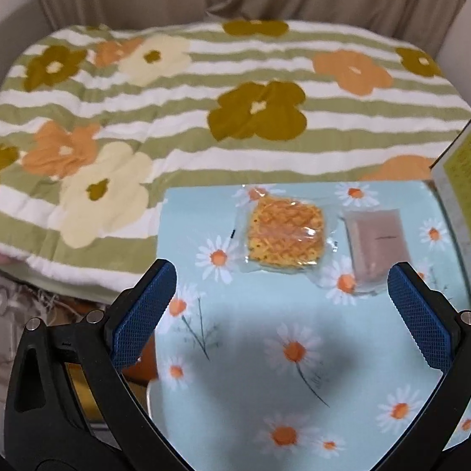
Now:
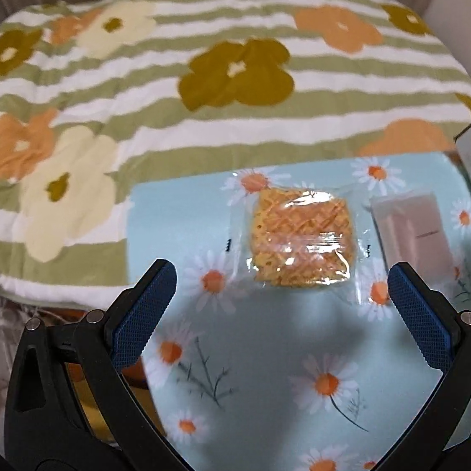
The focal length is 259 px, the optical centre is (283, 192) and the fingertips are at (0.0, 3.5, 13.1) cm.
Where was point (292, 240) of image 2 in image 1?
[277, 231]
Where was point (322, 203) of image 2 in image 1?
[302, 208]
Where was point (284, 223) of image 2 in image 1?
[273, 219]
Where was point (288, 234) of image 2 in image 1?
[274, 227]
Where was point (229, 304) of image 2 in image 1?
[227, 276]
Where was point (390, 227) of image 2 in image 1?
[356, 230]
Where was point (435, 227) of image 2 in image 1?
[394, 234]
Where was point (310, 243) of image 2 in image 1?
[290, 235]
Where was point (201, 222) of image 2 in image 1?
[215, 216]
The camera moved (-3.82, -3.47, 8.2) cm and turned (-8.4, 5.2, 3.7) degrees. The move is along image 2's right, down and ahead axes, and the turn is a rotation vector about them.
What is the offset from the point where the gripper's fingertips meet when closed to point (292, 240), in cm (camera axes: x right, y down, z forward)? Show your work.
Same point in image 1: (277, 231)
Lens distortion: small
With the camera's turn undone = (277, 231) rotated by (8.4, -5.2, -3.7) degrees = (255, 194)
Shift in y = 194 - 240 = -46 px
Pixels from centre = 194 - 192 = 2 px
Depth = (focal length * move down - pixels from centre * move ahead) / shift = (259 * (-3.47) - 2 * 8.2) / (-46) = (-898.73 - 16.4) / (-46) = -915.13 / (-46) = 19.9 cm
Right of the camera = (x - centre x) * depth / focal length = (292 - 283) * 19.9 / 259 = 0.7 cm
Down from the camera = (y - centre y) * depth / focal length = (240 - 192) * 19.9 / 259 = 3.7 cm
From the fingertips = (right, down, depth) - fingertips = (0.7, 3.7, 19.9) - (0.0, 3.5, 13.1) = (0.7, 0.2, 6.8) cm
Between the fingers? no
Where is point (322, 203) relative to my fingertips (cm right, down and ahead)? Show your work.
Same point in image 1: (302, 208)
Lens distortion: small
With the camera's turn undone = (302, 208) rotated by (8.4, -5.2, -3.7) degrees = (278, 169)
Shift in x = 278 - 322 = -44 px
Pixels from centre = 278 - 283 = -5 px
Depth = (focal length * move right - pixels from centre * move ahead) / shift = (259 * (-3.82) - (-5) * 8.2) / (-44) = (-989.38 - (-41)) / (-44) = -948.38 / (-44) = 21.6 cm
Right of the camera = (x - centre x) * depth / focal length = (322 - 283) * 21.6 / 259 = 3.3 cm
Down from the camera = (y - centre y) * depth / focal length = (203 - 192) * 21.6 / 259 = 0.9 cm
From the fingertips = (right, down, depth) - fingertips = (3.3, 0.9, 21.6) - (0.0, 3.5, 13.1) = (3.3, -2.6, 8.5) cm
Between the fingers? no
